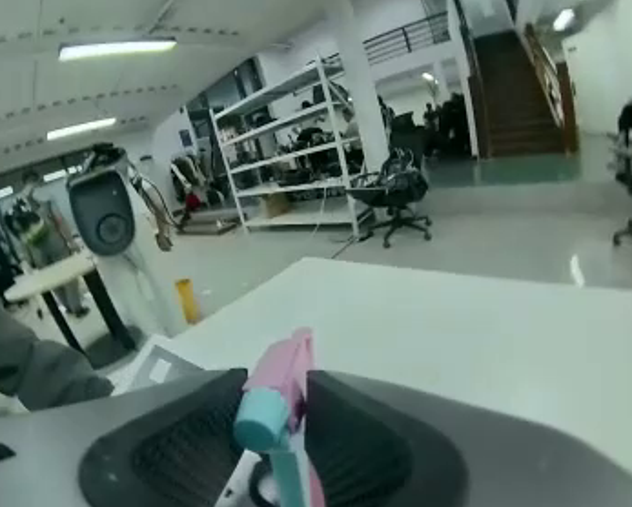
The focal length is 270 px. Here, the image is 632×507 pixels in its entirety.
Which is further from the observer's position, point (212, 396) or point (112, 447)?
point (212, 396)

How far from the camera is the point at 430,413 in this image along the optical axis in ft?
0.241

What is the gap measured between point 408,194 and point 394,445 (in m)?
2.631

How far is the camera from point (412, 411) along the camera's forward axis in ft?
0.247

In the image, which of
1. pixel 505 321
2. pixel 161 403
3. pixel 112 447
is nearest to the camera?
pixel 112 447

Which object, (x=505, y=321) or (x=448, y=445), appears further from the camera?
(x=505, y=321)

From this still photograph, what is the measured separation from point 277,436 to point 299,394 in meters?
0.020

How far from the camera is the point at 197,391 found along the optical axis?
82mm

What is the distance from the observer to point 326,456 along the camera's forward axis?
0.095m

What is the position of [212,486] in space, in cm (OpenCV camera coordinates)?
(-3.6, 8.8, 8.2)

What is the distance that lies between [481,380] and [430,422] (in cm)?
31.5

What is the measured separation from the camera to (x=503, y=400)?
0.273 m

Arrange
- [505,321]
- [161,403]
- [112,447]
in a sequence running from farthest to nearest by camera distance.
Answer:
[505,321] > [161,403] > [112,447]

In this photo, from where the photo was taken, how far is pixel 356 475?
8.1 cm

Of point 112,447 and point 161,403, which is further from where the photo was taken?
point 161,403

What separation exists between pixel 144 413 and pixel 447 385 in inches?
13.75

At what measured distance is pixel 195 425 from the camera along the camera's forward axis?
7.5cm

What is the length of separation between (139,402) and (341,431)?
0.068m

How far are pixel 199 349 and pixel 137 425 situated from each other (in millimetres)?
451

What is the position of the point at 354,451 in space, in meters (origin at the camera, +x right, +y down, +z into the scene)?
(0.014, 0.066, 0.083)

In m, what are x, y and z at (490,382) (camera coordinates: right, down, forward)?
(0.216, 0.156, 0.302)

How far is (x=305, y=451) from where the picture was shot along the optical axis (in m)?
0.105

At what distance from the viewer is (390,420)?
73 millimetres
